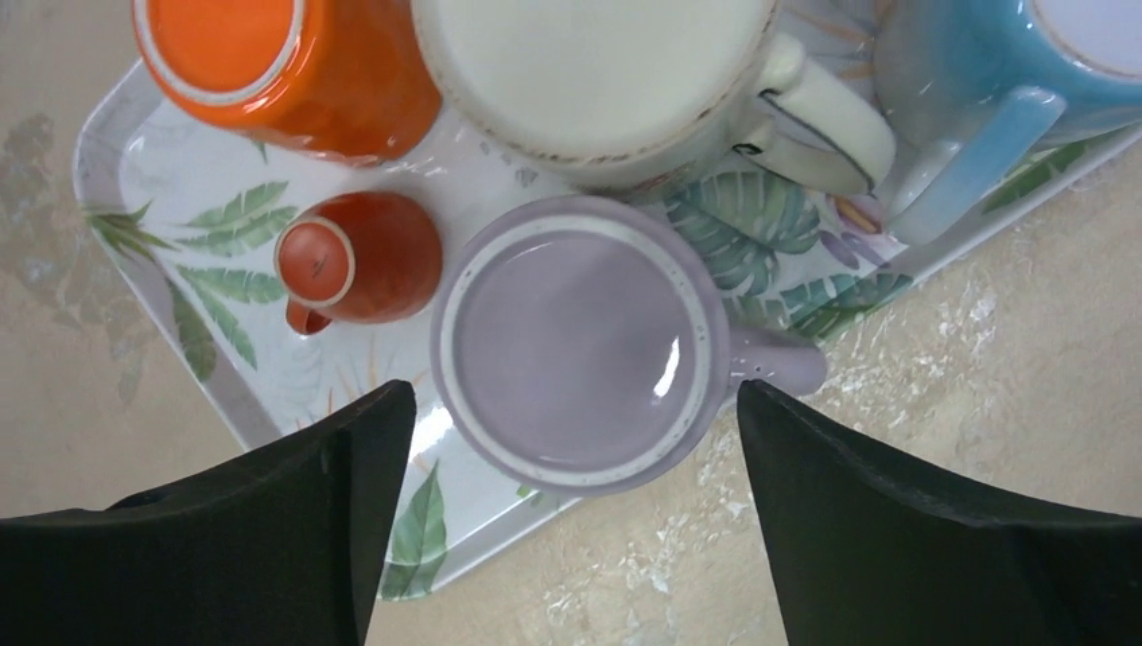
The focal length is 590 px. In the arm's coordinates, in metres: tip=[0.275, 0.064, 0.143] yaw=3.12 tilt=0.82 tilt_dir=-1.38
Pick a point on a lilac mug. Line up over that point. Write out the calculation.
Lilac mug: at (593, 357)
Going straight down, the gripper lands at: (605, 367)
Offset right in the picture ~ -0.004 m
Offset up in the picture ~ 0.003 m
Picture right, in the arm's axes = (cos(yaw), sin(yaw)) = (cos(3.12), sin(3.12)) = (-1.000, 0.022)
Picture up, in the arm's axes = (-sin(yaw), cos(yaw)) = (-0.022, -1.000)
Move = offset right * picture right + offset up * picture up = -0.004 * (-1.000, 0.022) + 0.003 * (-0.022, -1.000) = (0.004, -0.003) m
Target = tip + move = (0.275, 0.064) + (0.004, -0.003) = (0.279, 0.061) m
Distance to move = sqrt(0.004**2 + (-0.003)**2) = 0.005 m
Lined up before the move (within 0.02 m)? 0.005 < 0.02, so yes
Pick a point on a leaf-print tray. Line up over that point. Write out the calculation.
Leaf-print tray: at (191, 194)
Going straight down, the gripper lands at: (605, 367)
Offset right in the picture ~ -0.241 m
Offset up in the picture ~ 0.075 m
Picture right, in the arm's axes = (cos(yaw), sin(yaw)) = (cos(3.12), sin(3.12)) = (-1.000, 0.022)
Picture up, in the arm's axes = (-sin(yaw), cos(yaw)) = (-0.022, -1.000)
Move = offset right * picture right + offset up * picture up = -0.241 * (-1.000, 0.022) + 0.075 * (-0.022, -1.000) = (0.239, -0.080) m
Target = tip + move = (0.275, 0.064) + (0.239, -0.080) = (0.514, -0.016) m
Distance to move = sqrt(0.239**2 + (-0.080)**2) = 0.252 m
Lined up before the move (within 0.02 m)? 0.252 >= 0.02, so no
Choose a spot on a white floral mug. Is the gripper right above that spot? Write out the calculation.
White floral mug: at (612, 86)
Going straight down, the gripper lands at: (605, 367)
Offset right in the picture ~ 0.007 m
Offset up in the picture ~ 0.079 m
Picture right, in the arm's axes = (cos(yaw), sin(yaw)) = (cos(3.12), sin(3.12)) = (-1.000, 0.022)
Picture up, in the arm's axes = (-sin(yaw), cos(yaw)) = (-0.022, -1.000)
Move = offset right * picture right + offset up * picture up = 0.007 * (-1.000, 0.022) + 0.079 * (-0.022, -1.000) = (-0.009, -0.079) m
Target = tip + move = (0.275, 0.064) + (-0.009, -0.079) = (0.266, -0.015) m
Distance to move = sqrt((-0.009)**2 + (-0.079)**2) = 0.080 m
Lined up (within 0.02 m)? 0.080 >= 0.02, so no
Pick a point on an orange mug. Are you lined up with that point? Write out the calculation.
Orange mug: at (358, 255)
Going straight down, the gripper lands at: (605, 367)
Offset right in the picture ~ -0.107 m
Offset up in the picture ~ 0.039 m
Picture right, in the arm's axes = (cos(yaw), sin(yaw)) = (cos(3.12), sin(3.12)) = (-1.000, 0.022)
Picture up, in the arm's axes = (-sin(yaw), cos(yaw)) = (-0.022, -1.000)
Move = offset right * picture right + offset up * picture up = -0.107 * (-1.000, 0.022) + 0.039 * (-0.022, -1.000) = (0.106, -0.041) m
Target = tip + move = (0.275, 0.064) + (0.106, -0.041) = (0.381, 0.023) m
Distance to move = sqrt(0.106**2 + (-0.041)**2) = 0.114 m
Lined up (within 0.02 m)? 0.114 >= 0.02, so no
